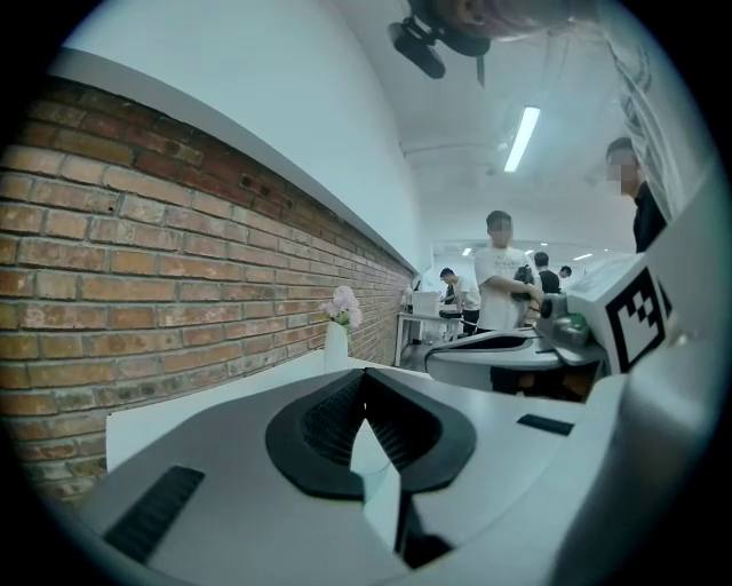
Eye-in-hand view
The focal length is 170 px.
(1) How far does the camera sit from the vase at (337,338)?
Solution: Around 48.8 centimetres
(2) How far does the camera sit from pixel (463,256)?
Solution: Around 371.7 centimetres
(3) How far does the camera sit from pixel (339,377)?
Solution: Around 9.6 centimetres
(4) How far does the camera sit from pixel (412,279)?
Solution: Around 304.7 centimetres
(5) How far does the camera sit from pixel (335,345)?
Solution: Around 48.4 centimetres
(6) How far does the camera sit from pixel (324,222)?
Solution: Around 79.7 centimetres
